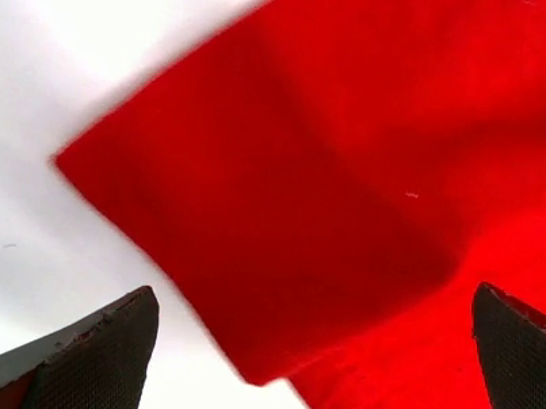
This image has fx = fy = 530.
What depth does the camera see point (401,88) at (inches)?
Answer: 5.7 in
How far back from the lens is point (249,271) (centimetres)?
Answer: 16.7 cm
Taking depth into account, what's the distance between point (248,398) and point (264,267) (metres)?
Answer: 0.064 m
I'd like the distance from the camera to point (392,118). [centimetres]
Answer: 14.7 cm
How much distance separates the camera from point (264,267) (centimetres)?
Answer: 16.6 cm
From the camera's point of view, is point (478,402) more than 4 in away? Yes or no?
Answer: yes
